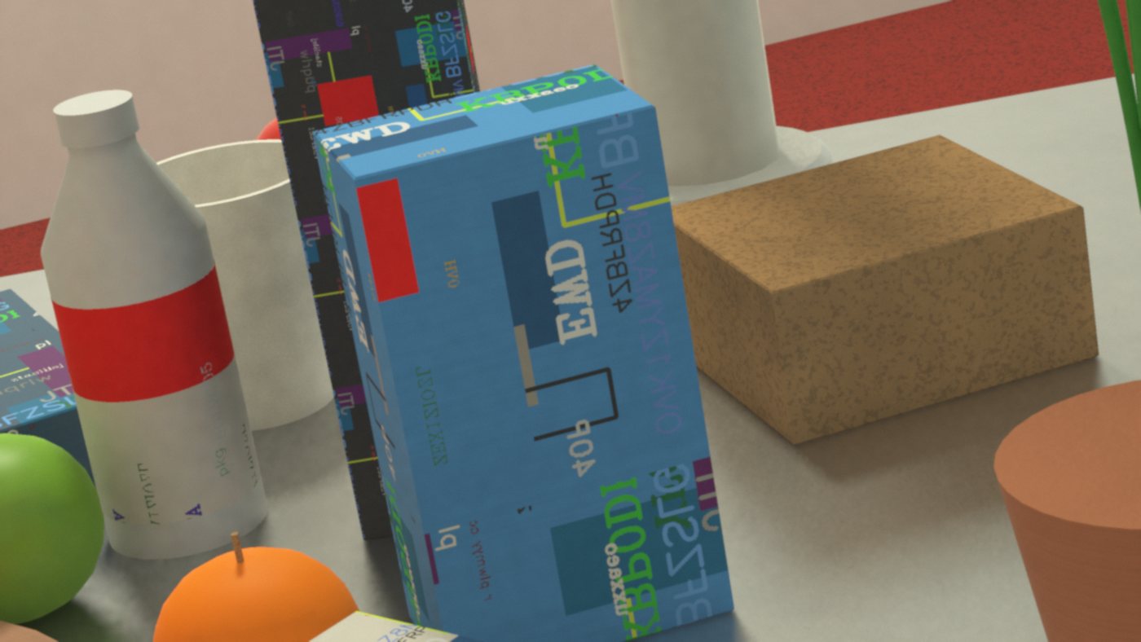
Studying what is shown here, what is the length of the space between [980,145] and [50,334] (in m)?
0.472

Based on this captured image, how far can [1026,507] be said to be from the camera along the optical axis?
818 millimetres

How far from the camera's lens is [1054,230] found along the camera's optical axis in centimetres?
113.7

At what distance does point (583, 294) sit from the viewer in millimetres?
950

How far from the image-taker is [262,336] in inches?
47.83

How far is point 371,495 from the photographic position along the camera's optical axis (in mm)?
1100

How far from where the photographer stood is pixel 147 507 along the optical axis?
3.658 feet

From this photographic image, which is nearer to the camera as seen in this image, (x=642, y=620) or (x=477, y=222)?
(x=477, y=222)

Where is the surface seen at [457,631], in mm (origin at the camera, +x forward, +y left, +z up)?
(973, 38, -104)

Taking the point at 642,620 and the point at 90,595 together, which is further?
the point at 90,595

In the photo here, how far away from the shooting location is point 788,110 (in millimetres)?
4453

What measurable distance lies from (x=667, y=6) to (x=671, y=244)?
14.69 inches

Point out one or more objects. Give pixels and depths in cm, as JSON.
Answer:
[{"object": "bottle", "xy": [147, 343], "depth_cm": 109.1}]

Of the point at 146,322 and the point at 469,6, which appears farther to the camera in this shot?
the point at 469,6

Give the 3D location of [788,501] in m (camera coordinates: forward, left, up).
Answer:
(1.079, -0.081, -0.067)

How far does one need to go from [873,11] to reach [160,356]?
386.1 cm

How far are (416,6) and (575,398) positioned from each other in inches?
6.60

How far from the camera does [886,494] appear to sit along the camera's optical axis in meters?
1.070
